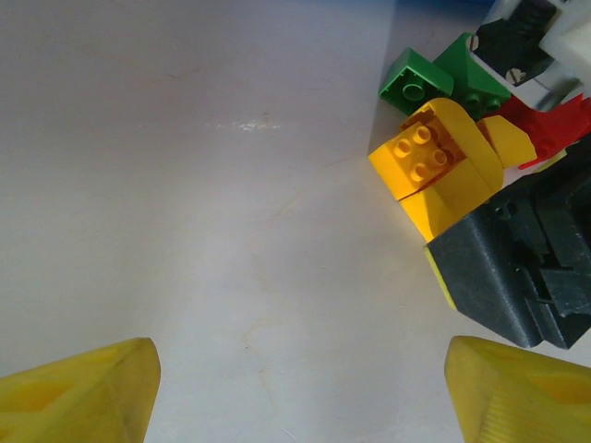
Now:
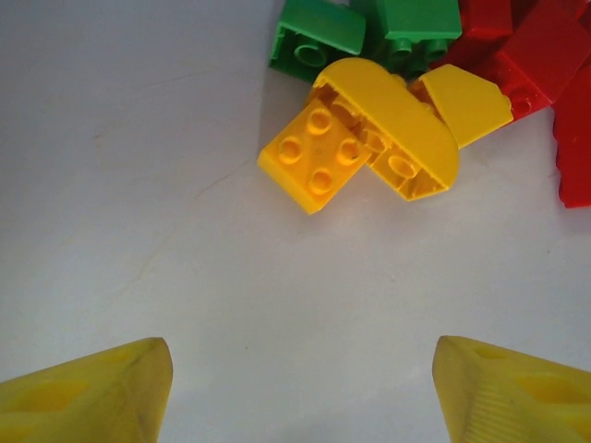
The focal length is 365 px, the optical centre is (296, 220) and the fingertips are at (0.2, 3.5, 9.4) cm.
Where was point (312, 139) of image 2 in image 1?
[416, 145]
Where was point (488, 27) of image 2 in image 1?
[526, 97]
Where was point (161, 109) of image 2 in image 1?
[308, 106]
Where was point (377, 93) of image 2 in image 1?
[460, 122]
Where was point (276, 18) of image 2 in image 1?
[388, 67]
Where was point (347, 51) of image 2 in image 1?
[444, 91]
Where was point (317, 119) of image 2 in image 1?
[421, 132]
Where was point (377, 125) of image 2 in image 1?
[457, 143]
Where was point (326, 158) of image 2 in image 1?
[423, 158]
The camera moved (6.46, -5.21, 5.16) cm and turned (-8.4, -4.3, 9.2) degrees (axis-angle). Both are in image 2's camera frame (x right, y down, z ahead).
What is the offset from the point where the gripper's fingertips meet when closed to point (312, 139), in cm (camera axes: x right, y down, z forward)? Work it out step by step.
Match in image 1: (416, 145)
Lens distortion: small
Corrected for the turn = (416, 145) rotated by (8.4, 4.3, -9.2) degrees = (434, 62)
Parallax in x = 434 - 312 = 122 px
Pixels from centre = 434 - 296 = 138 px
Depth = (focal length · move right - pixels from centre · move ahead) / parallax = (365 · 6.46 - 138 · 5.16) / 122 = (2357.9 - 712.08) / 122 = 1645.82 / 122 = 13.5 cm
Right of the camera = (x - centre x) · depth / focal length = (312 - 296) · 13.5 / 365 = 0.6 cm
Down from the camera = (y - centre y) · depth / focal length = (139 - 220) · 13.5 / 365 = -3.0 cm
From the fingertips = (right, down, depth) - fingertips = (0.6, -3.0, 13.5) - (0.2, 3.5, 9.4) = (0.4, -6.5, 4.1) cm
Between the fingers? no
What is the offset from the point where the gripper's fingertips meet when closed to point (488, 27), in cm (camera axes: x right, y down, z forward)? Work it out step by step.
Match in image 1: (526, 97)
Lens distortion: small
Corrected for the turn = (526, 97) rotated by (8.4, 4.3, -9.2) degrees = (555, -18)
Parallax in x = 555 - 488 = 67 px
Pixels from centre = 555 - 296 = 259 px
Depth = (focal length · move right - pixels from centre · move ahead) / parallax = (365 · 6.46 - 259 · 5.16) / 67 = (2357.9 - 1336.44) / 67 = 1021.46 / 67 = 15.2 cm
Right of the camera ≈ 8.1 cm
Down from the camera ≈ -8.2 cm
From the fingertips = (right, down, depth) - fingertips = (8.1, -8.2, 15.2) - (0.2, 3.5, 9.4) = (7.9, -11.7, 5.8) cm
Between the fingers? no
